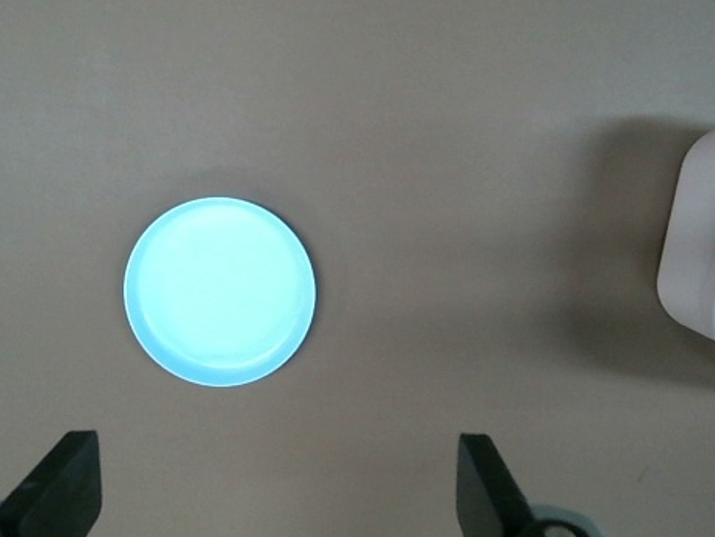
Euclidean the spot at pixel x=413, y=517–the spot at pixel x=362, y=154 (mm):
377
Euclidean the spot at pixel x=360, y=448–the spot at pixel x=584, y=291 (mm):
275
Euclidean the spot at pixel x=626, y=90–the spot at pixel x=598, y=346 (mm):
255
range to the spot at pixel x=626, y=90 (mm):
596
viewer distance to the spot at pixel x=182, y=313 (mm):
601
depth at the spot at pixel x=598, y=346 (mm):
630
